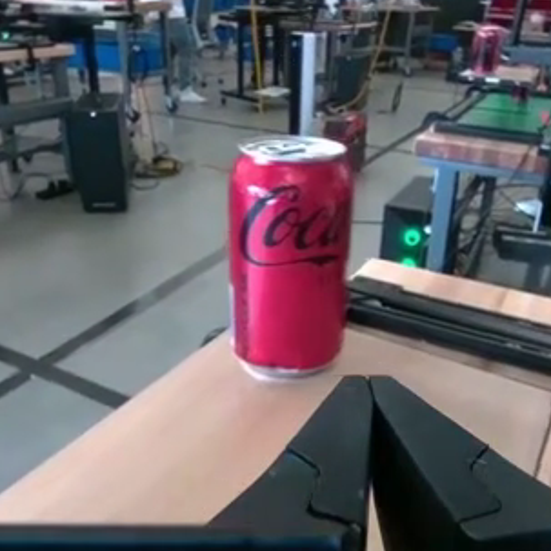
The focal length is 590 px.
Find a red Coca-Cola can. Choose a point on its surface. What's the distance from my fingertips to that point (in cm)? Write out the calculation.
Where the fingertips would meet: pixel (371, 405), depth ≈ 11.0 cm
Red Coca-Cola can: pixel (290, 186), depth ≈ 28.5 cm
Ahead = object depth - fingertip depth = 28.5 - 11.0 = 17.5 cm
Right of the fingertips ≈ -2.3 cm
Down from the fingertips ≈ -7.5 cm
Total distance = sqrt(ahead^2 + right^2 + down^2) = sqrt(17.5^2 + (-2.3)^2 + (-7.5)^2) = 19.2 cm
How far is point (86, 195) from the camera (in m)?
3.401
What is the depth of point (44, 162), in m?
3.930
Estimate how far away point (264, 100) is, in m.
5.550
